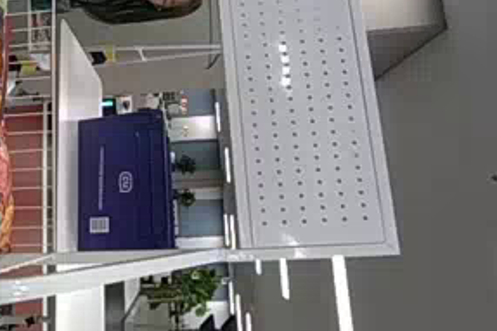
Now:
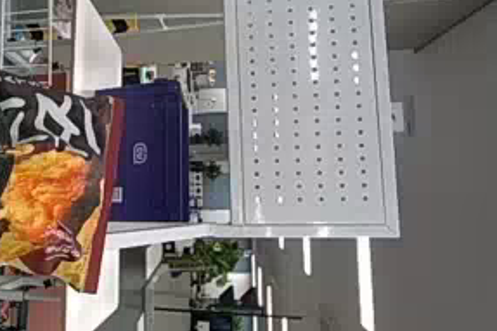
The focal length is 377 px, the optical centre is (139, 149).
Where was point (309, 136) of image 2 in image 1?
[308, 159]
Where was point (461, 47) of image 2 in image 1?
[415, 76]
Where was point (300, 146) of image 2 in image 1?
[301, 169]
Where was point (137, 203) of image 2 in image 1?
[124, 233]
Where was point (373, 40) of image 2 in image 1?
[360, 70]
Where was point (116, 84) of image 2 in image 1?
[98, 114]
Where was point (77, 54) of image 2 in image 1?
[61, 88]
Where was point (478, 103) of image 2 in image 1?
[435, 126]
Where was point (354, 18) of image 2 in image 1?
[341, 48]
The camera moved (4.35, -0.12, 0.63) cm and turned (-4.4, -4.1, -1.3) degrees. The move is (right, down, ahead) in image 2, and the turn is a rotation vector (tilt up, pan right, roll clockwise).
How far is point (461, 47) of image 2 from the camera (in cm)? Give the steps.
Match in image 1: (415, 76)
Lens distortion: small
Without the rotation = (415, 76) rotated by (4.4, 4.1, 1.3) degrees = (467, 47)
Parallax in x = 467 - 461 = 6 px, too small to triangulate
Estimated depth ≈ 219.4 cm
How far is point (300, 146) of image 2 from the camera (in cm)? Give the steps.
Match in image 1: (301, 169)
Lens distortion: small
Without the rotation = (301, 169) rotated by (4.4, 4.1, 1.3) degrees = (334, 144)
Parallax in x = 334 - 300 = 34 px
Pixels from centre = 334 - 139 = 195 px
Depth = (focal length × move right - pixels from centre × move ahead) / parallax = (377 × 4.35 - 195 × 0.63) / 34 = (1639.95 - 122.85) / 34 = 1517.1 / 34 = 44.6 cm
